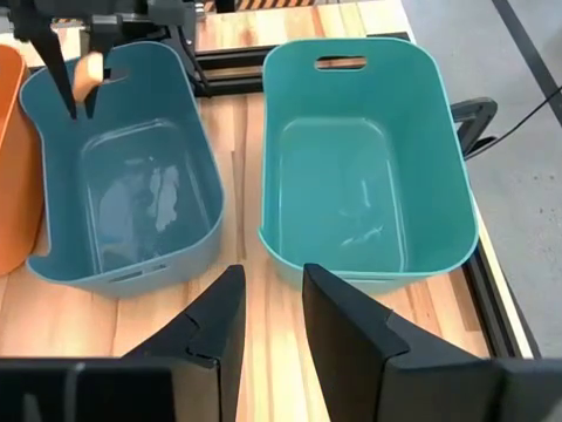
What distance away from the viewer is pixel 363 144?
1.676 ft

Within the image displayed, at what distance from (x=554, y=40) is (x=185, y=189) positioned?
2074 mm

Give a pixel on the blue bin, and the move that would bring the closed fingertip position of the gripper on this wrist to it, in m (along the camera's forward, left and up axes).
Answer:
(123, 186), offset (0.363, 0.203, 0.050)

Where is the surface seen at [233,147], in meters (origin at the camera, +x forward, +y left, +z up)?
(0.514, 0.066, 0.087)

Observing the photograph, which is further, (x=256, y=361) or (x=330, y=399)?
(x=256, y=361)

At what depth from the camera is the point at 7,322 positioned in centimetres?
39.3

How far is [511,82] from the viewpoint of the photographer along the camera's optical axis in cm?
172.6

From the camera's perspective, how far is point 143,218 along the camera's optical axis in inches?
17.86

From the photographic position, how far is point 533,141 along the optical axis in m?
1.587

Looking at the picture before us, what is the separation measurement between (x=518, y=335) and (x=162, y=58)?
48.4cm

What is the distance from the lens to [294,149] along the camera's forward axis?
1.668 ft

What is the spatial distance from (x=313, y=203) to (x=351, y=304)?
39.4 cm

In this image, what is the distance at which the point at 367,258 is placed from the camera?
0.441 m

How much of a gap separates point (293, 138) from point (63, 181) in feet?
0.966

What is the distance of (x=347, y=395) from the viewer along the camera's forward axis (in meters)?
0.078

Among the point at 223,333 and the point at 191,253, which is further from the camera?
the point at 191,253

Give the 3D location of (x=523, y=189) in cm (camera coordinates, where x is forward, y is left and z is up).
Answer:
(148.3, -88.6, 7.9)

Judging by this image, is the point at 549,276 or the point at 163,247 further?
the point at 549,276
